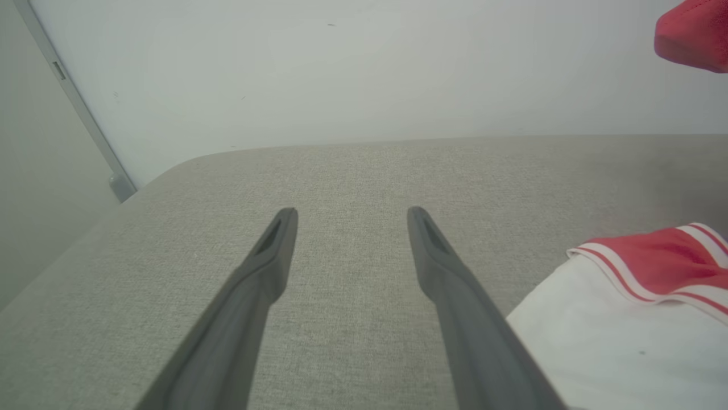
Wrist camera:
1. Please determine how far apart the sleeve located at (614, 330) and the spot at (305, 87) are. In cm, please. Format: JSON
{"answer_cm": 58.1}
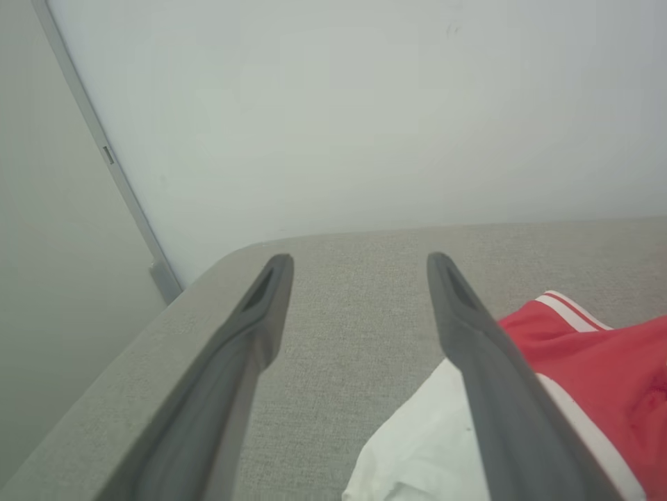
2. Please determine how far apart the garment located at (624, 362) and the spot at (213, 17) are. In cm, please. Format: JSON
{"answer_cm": 72.3}
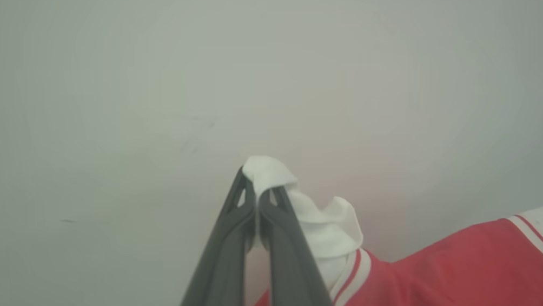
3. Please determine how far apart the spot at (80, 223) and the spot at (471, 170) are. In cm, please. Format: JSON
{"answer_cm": 53.9}
